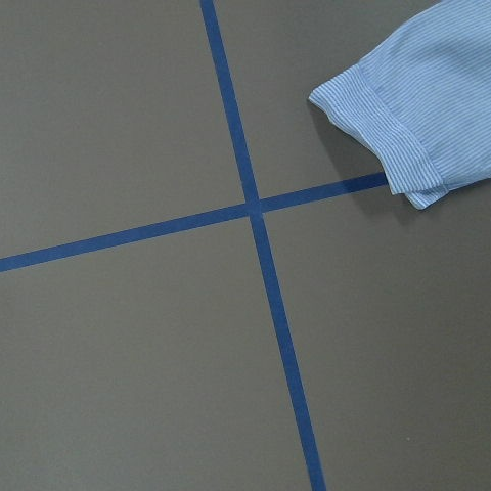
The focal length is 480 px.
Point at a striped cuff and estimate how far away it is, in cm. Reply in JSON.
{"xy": [353, 106], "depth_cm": 33.7}
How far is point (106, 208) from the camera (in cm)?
35.8
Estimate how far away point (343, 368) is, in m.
0.337
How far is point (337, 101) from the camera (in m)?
0.338
